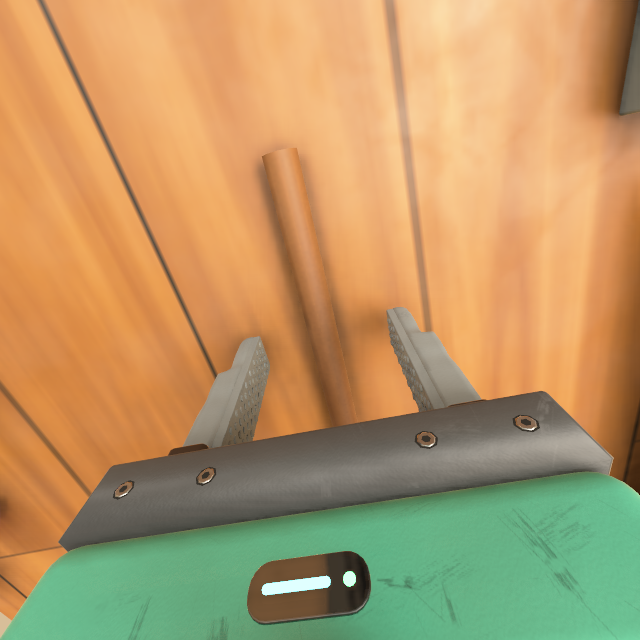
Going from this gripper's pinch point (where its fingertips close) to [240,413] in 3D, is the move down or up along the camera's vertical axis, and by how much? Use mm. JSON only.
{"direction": "down", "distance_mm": 25}

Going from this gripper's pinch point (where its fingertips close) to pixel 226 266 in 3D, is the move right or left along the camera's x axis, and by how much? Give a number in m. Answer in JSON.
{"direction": "left", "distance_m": 0.052}

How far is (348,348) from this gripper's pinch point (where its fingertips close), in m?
0.025

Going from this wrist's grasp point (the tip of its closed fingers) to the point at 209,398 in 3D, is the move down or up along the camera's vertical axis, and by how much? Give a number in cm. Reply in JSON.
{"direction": "down", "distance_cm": 2.1}

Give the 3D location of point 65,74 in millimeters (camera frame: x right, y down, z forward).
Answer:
(-105, -102, 129)

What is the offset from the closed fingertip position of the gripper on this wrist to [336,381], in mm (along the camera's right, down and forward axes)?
(6, 24, 7)

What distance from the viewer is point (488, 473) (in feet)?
0.189

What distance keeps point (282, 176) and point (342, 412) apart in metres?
0.126

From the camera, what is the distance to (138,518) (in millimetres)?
66

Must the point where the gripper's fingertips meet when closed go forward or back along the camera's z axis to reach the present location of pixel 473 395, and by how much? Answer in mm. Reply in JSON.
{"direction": "back", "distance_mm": 72}

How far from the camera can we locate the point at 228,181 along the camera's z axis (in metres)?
0.146

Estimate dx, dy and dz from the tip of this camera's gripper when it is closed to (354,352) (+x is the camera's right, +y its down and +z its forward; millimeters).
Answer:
(17, 9, 21)

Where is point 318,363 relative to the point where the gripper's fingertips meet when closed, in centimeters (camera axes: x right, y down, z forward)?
(-0.4, 1.4, 0.5)

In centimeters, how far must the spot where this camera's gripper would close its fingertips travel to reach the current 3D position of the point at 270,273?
4.5

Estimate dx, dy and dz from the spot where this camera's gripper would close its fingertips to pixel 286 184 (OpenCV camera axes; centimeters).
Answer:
(-1.7, -6.8, -3.2)

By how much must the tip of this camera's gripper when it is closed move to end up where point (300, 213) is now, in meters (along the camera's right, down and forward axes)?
(-0.012, -0.057, -0.027)

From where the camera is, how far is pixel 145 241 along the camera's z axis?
0.157m

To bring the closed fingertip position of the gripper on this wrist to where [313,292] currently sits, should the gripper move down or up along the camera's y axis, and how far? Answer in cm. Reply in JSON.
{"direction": "up", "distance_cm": 2.3}
